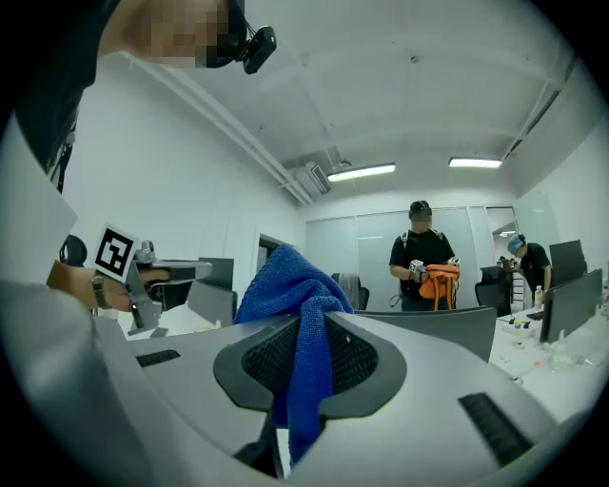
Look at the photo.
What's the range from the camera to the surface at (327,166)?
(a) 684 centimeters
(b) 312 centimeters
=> b
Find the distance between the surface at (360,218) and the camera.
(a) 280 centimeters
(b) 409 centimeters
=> a
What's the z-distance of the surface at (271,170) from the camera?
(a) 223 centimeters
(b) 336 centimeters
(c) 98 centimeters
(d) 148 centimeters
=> a
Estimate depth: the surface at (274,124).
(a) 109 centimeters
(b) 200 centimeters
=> b
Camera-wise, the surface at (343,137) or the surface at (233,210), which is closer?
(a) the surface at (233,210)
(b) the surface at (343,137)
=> a
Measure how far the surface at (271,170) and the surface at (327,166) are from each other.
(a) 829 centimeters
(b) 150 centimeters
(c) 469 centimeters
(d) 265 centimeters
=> b
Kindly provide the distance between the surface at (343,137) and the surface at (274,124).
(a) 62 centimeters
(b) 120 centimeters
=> b
